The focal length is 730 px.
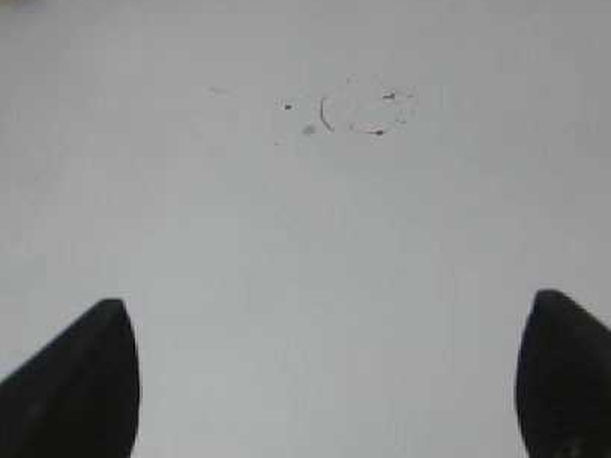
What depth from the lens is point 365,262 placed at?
0.380 meters

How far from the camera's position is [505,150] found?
0.407m

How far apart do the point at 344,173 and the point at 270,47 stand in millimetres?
117

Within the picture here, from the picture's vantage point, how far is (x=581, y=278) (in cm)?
35.8

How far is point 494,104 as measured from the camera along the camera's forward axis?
0.427 meters

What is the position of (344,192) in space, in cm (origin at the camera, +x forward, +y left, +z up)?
(40.6, -2.2, 2.0)

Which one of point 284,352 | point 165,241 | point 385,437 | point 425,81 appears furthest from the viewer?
point 425,81

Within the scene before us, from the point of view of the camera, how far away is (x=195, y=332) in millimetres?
372

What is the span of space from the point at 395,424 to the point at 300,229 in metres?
0.117

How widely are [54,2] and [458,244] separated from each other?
1.135ft

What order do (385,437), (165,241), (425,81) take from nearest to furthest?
(385,437) → (165,241) → (425,81)

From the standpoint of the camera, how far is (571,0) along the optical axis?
0.465 m

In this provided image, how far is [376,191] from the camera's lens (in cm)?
40.4

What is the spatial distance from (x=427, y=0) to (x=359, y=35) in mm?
53

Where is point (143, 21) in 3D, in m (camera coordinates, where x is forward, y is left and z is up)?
(0.509, 0.111, 0.143)

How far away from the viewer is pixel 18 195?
43.7 cm

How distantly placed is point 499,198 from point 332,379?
0.434 ft

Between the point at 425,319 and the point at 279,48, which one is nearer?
the point at 425,319

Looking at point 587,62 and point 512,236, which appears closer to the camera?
point 512,236

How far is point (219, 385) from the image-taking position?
0.355 meters

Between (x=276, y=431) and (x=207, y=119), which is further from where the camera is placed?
(x=207, y=119)

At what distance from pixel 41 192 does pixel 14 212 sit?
18mm

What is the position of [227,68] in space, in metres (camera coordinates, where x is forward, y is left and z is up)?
(0.473, 0.050, 0.103)
